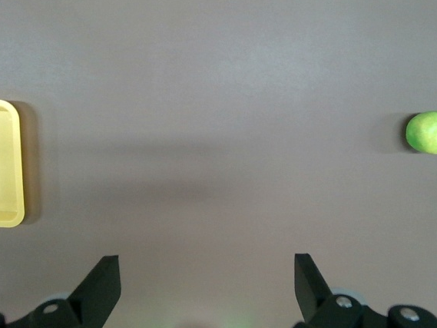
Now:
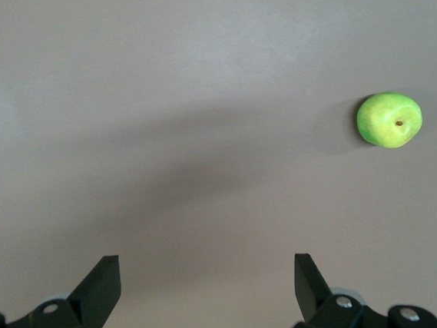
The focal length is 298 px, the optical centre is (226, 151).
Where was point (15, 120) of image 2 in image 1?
[147, 72]
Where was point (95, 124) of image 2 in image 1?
[207, 88]
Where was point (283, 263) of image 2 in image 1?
[322, 233]
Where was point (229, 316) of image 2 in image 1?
[267, 271]
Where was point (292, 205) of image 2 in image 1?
[340, 186]
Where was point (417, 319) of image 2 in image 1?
on the gripper
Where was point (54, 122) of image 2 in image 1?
[176, 79]
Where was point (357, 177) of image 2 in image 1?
[396, 175]
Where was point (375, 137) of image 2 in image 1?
[421, 141]
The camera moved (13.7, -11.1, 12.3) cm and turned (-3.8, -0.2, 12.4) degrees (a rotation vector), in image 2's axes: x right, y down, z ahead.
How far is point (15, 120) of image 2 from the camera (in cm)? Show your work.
In image 1: (147, 72)
Lens distortion: small
Corrected for the turn = (147, 72) rotated by (3.8, 0.2, -12.4) degrees = (129, 70)
Shift in x = 129 - 15 = 114 px
Pixels from centre = 129 - 226 = -97 px
Depth = (focal length * move right - pixels from centre * move ahead) / shift = (298 * 13.7 - (-97) * 12.3) / 114 = (4082.6 - (-1193.1)) / 114 = 5275.7 / 114 = 46.3 cm
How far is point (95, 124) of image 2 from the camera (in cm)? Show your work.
In image 1: (207, 88)
Lens distortion: small
Corrected for the turn = (207, 88) rotated by (3.8, 0.2, -12.4) degrees = (192, 73)
Shift in x = 192 - 95 = 97 px
Pixels from centre = 192 - 226 = -34 px
Depth = (focal length * move right - pixels from centre * move ahead) / shift = (298 * 13.7 - (-34) * 12.3) / 97 = (4082.6 - (-418.2)) / 97 = 4500.8 / 97 = 46.4 cm
